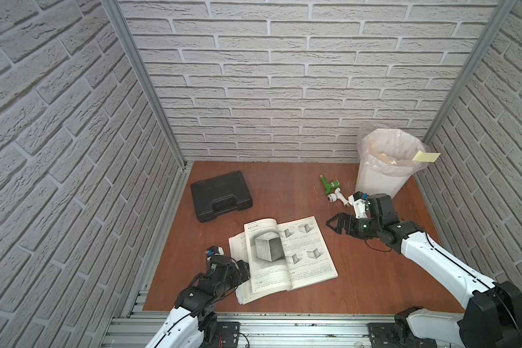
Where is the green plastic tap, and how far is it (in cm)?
(330, 188), 111.3 cm
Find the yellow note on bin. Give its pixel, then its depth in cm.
(421, 157), 87.8 cm
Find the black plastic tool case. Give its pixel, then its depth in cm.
(213, 198), 102.1 cm
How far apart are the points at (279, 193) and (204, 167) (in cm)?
41.8
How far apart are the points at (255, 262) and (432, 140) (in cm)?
95.1
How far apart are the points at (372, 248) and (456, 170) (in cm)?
54.4
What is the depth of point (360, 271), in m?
0.89
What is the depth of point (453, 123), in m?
0.98
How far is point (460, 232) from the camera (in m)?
0.94
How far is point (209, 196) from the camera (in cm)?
103.0
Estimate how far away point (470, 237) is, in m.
0.88
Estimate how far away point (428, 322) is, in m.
0.58
